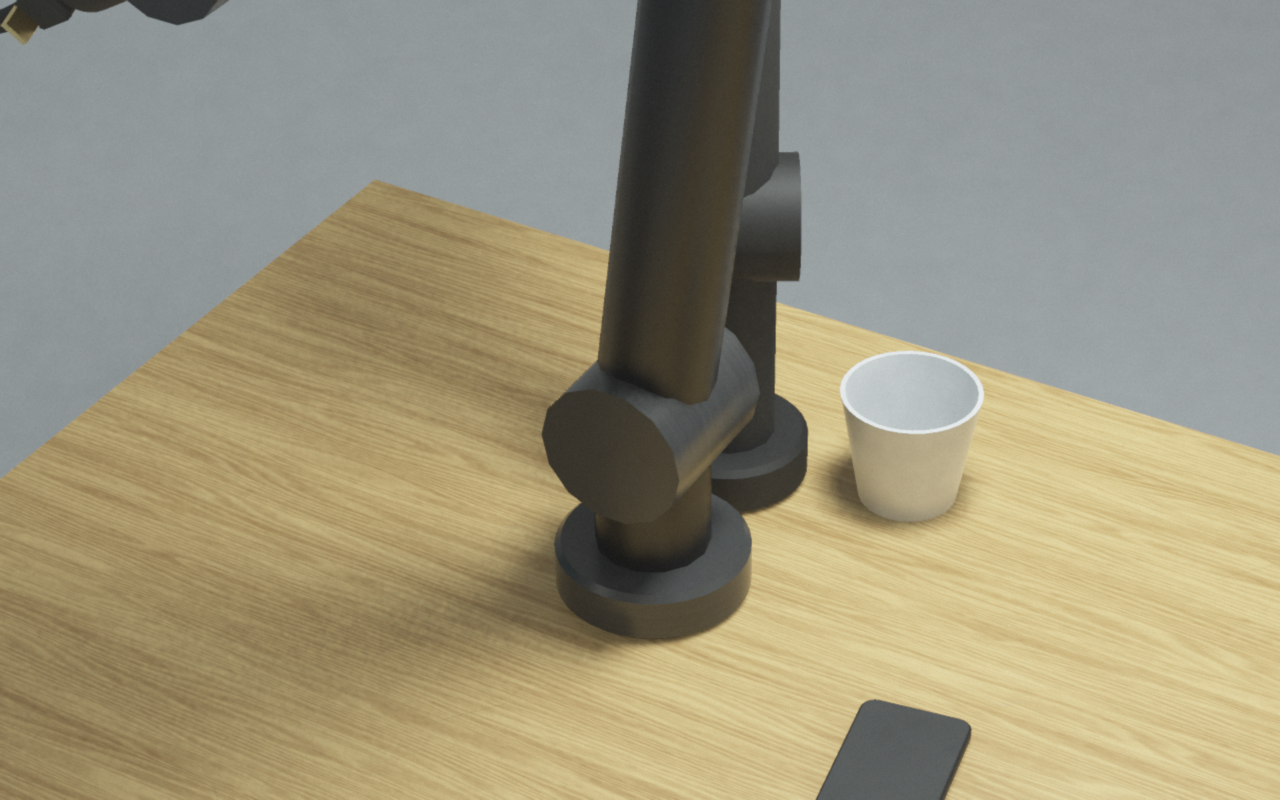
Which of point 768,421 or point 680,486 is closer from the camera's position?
point 680,486

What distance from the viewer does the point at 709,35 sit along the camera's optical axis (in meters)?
1.619

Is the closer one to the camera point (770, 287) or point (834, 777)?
point (834, 777)

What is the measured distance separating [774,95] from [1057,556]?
0.352m

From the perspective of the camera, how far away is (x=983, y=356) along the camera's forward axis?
338.9 cm

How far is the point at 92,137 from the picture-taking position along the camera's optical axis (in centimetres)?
381.2

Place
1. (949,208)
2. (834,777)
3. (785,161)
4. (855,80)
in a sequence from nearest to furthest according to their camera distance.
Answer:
(834,777), (785,161), (949,208), (855,80)

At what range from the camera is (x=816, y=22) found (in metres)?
4.038

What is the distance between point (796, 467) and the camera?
77.34 inches

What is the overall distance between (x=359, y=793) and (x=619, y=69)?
2293 millimetres

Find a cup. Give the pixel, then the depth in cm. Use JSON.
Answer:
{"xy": [922, 408], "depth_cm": 198.1}

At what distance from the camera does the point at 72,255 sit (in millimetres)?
3585

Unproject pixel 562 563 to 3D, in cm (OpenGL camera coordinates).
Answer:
(-4.8, -10.2, -186.9)

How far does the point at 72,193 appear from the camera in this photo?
145.71 inches

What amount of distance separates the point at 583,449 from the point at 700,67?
0.278m

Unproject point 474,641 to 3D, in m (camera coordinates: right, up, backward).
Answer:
(-0.102, -0.149, -1.858)

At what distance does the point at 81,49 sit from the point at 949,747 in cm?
251.4

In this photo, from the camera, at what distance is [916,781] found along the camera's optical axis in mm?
1738
